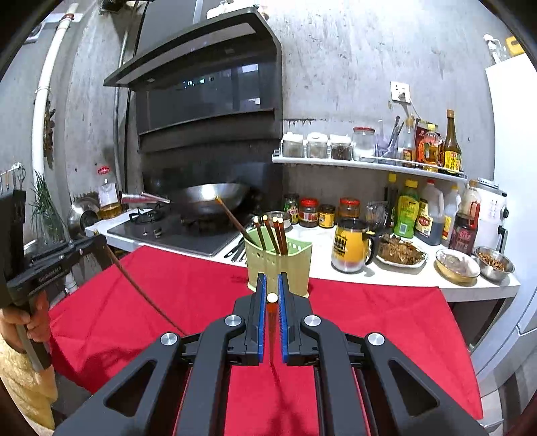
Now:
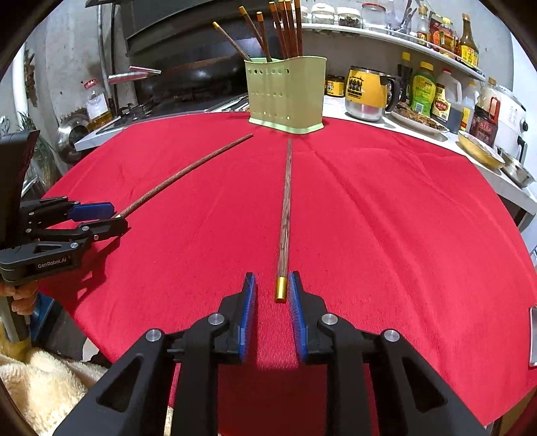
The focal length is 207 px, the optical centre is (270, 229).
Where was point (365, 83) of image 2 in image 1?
[349, 242]
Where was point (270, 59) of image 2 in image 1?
[266, 246]
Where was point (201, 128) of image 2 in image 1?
[208, 287]
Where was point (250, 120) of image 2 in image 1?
[248, 285]
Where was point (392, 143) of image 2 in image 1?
[364, 306]
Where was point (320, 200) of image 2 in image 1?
[293, 385]
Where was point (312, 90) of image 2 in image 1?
[299, 275]
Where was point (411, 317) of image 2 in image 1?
out of view
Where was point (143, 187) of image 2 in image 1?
hidden
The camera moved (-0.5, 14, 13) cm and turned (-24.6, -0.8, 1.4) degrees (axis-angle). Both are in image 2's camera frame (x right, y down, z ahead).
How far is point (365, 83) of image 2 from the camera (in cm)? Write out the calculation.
Match in image 1: (349, 242)
Lens distortion: too large to triangulate
Estimated depth ≈ 33.7 cm
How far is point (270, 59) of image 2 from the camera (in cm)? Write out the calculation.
Match in image 1: (266, 246)
Lens distortion: too large to triangulate
Estimated depth ≈ 25.6 cm
